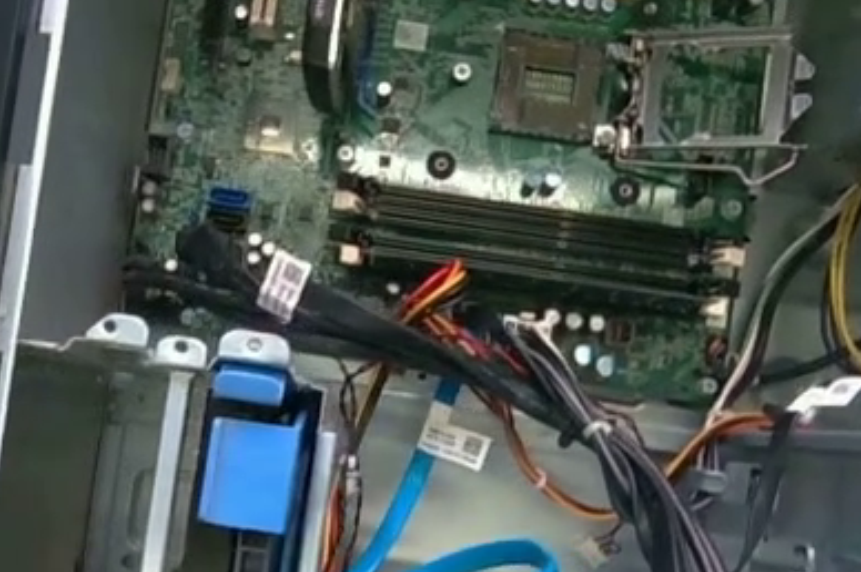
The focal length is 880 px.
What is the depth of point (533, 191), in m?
0.354
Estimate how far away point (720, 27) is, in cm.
35.1
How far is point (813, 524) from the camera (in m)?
0.266
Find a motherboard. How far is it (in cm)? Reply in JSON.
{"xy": [533, 78], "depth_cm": 35.4}
